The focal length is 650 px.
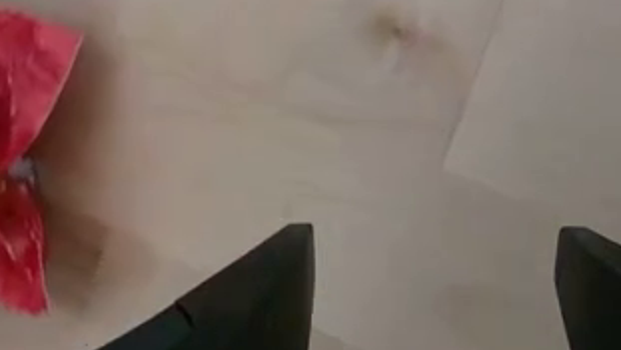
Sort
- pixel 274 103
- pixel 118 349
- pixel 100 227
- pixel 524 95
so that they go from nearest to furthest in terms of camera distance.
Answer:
pixel 118 349, pixel 524 95, pixel 274 103, pixel 100 227

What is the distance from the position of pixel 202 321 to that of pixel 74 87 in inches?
4.84

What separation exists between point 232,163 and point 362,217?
35 mm

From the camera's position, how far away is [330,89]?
5.88 inches

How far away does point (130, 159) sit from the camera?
0.17 metres

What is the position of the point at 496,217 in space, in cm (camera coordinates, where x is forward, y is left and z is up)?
(13.7, -4.0, -0.9)

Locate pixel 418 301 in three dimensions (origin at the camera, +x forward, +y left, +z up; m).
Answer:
(0.146, -0.025, -0.028)

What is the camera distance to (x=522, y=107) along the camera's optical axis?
13.3cm

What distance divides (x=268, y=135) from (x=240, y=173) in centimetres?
1.2

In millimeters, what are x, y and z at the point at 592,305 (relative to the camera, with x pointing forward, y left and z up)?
(89, -40, -18)

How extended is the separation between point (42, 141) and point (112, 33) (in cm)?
3.7

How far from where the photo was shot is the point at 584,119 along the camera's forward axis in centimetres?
12.8

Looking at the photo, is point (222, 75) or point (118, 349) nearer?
point (118, 349)

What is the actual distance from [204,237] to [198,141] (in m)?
0.02

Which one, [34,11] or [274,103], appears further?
[34,11]

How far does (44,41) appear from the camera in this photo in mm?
165

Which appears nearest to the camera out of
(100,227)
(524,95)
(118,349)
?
(118,349)

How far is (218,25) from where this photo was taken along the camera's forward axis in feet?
0.52

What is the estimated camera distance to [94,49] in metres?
0.17

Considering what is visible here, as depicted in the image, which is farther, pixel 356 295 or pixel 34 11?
pixel 34 11

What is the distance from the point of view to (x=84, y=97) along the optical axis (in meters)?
0.18

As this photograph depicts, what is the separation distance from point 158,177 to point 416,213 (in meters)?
0.07

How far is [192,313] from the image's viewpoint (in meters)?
0.07
